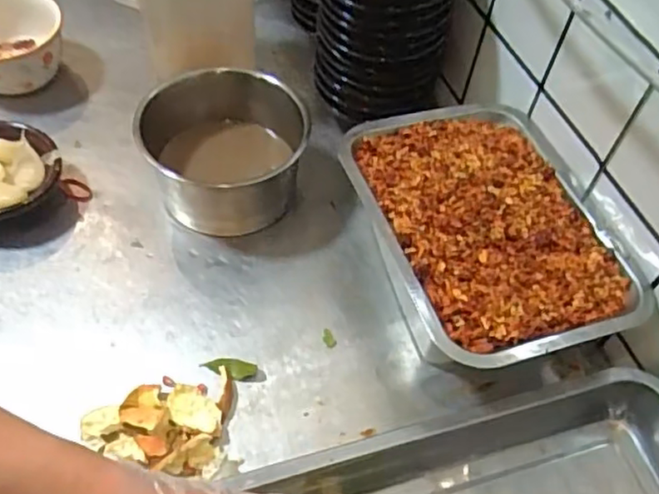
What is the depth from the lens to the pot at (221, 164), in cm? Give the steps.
Edges: (133, 135), (310, 135)
Actual span across the line of sight ≈ 17.0 cm
Span in the image = 310 − 133 = 177 px
Focal length ≈ 650 px
Distance = focal length × actual span / span in the image = 650 × 17.0 / 177 = 62.4 cm
